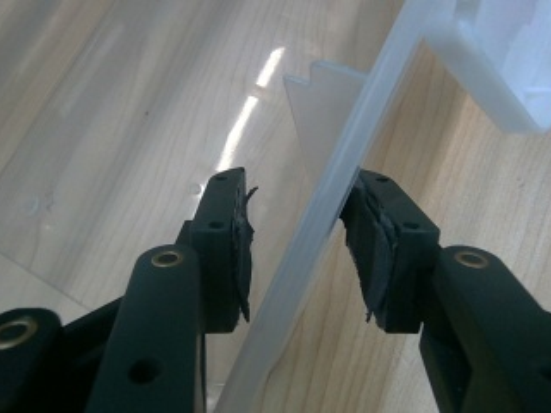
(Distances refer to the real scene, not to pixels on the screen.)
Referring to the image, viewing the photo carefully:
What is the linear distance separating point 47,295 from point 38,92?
4.52 inches

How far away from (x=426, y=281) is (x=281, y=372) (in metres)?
0.095

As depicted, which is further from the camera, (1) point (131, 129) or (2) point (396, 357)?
(1) point (131, 129)

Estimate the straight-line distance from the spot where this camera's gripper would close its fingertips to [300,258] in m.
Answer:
0.032

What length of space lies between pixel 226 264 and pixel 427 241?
41mm

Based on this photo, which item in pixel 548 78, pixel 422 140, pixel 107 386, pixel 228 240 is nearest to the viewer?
pixel 107 386

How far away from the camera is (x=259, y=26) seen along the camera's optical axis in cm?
19.6

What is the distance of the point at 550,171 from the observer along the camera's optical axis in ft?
0.509

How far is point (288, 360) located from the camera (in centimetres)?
15.1

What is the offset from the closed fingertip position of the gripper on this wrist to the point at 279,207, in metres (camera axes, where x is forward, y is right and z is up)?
(0.056, -0.007, 0.006)

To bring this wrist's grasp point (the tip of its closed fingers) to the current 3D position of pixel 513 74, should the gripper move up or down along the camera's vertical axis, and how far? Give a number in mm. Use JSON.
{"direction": "up", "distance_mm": 41}

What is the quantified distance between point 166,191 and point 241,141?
4.4cm

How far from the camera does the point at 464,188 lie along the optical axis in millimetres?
158

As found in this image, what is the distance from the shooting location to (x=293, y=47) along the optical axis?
0.190 m

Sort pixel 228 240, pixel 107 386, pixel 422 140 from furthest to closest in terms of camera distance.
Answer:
pixel 422 140 → pixel 228 240 → pixel 107 386

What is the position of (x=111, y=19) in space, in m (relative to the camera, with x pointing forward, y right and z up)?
(0.213, -0.095, 0.108)

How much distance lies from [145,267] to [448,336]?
2.30 inches

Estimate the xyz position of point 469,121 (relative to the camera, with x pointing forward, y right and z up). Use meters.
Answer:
(0.166, 0.086, 0.038)

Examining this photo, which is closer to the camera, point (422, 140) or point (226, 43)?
point (422, 140)

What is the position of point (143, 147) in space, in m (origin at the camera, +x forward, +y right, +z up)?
(0.188, -0.067, 0.030)

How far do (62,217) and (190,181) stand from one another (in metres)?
0.068

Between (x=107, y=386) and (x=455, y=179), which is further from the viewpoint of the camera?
(x=455, y=179)

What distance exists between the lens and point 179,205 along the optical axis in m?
0.176

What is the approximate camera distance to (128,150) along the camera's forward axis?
7.43 inches

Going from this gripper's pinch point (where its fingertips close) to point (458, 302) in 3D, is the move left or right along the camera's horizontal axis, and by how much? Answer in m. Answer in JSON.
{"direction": "right", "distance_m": 0.022}

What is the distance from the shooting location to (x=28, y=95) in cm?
20.8

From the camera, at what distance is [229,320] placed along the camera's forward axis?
0.081 m
